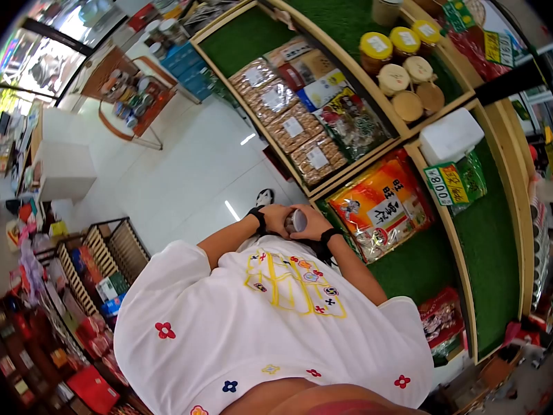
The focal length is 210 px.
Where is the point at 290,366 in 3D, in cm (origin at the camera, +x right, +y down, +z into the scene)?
(1.3, 15.6, 16.6)

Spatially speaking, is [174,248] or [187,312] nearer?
[187,312]

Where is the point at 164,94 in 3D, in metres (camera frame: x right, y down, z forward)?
(-0.749, -0.763, 1.131)

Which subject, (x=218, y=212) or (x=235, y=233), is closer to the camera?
(x=235, y=233)

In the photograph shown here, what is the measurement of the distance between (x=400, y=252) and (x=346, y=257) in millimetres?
849

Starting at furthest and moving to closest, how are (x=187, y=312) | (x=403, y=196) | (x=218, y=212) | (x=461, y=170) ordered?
(x=218, y=212), (x=403, y=196), (x=461, y=170), (x=187, y=312)

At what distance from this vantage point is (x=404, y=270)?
1.01 metres

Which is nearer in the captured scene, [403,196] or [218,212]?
[403,196]

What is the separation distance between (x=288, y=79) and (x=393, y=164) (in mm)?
608

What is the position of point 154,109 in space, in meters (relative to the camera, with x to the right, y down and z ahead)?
(-0.825, -0.670, 1.158)

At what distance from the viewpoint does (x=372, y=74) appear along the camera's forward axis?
1.470 ft

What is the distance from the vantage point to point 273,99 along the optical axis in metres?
0.88

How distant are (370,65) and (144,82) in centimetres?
124.8

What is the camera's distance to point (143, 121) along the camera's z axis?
3.824 feet

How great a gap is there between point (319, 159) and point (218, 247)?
1.920ft

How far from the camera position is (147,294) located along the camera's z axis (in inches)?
8.80

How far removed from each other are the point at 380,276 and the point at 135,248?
2.00 m

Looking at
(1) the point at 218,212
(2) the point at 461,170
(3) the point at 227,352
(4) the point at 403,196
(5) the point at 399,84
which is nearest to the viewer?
(3) the point at 227,352

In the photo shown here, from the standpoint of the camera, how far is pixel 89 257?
3.956ft

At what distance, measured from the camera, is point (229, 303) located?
0.23 metres

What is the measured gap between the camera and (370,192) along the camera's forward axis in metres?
0.80

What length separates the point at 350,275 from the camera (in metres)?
0.51

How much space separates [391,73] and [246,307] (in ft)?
1.74
